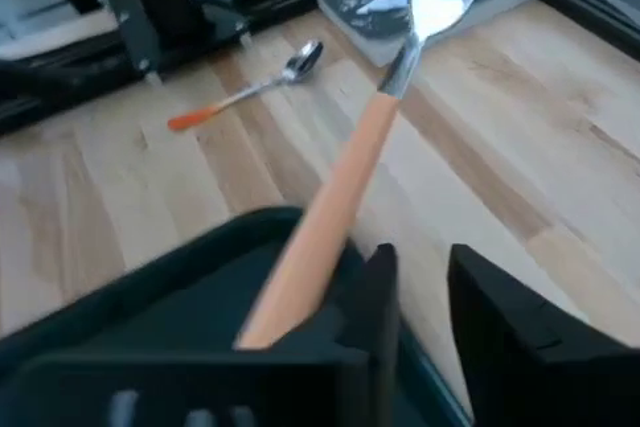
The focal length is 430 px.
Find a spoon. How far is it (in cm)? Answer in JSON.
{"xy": [299, 68], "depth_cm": 44.8}
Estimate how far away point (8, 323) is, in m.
0.32
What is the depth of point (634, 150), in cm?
35.9
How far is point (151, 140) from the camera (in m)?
0.42
